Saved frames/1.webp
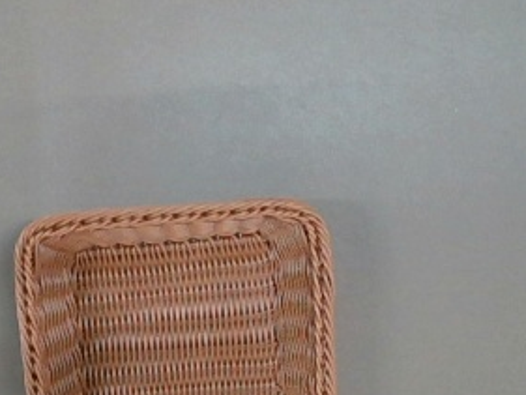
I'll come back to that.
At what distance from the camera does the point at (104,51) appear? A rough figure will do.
60 cm
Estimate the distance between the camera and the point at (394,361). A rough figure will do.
64 cm
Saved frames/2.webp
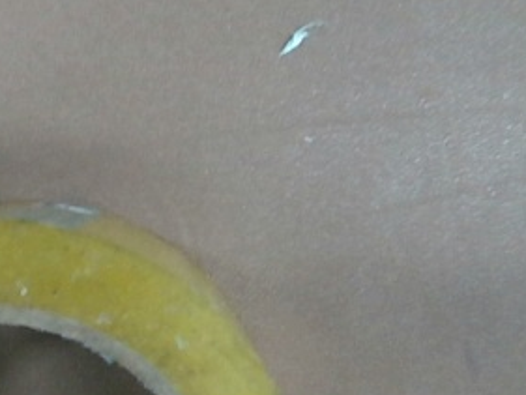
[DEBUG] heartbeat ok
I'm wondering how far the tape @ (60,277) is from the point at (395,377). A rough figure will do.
9 cm
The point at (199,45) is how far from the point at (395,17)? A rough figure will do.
5 cm
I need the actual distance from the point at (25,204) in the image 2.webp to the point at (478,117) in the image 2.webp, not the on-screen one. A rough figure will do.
11 cm
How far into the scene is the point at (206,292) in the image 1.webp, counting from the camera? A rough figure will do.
61 cm
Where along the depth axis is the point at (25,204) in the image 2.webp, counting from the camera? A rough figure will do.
16 cm
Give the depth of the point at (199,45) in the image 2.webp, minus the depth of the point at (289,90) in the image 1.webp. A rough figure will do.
-45 cm
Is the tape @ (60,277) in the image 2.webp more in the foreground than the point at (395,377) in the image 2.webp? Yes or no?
Yes
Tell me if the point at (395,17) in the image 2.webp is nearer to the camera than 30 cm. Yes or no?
Yes
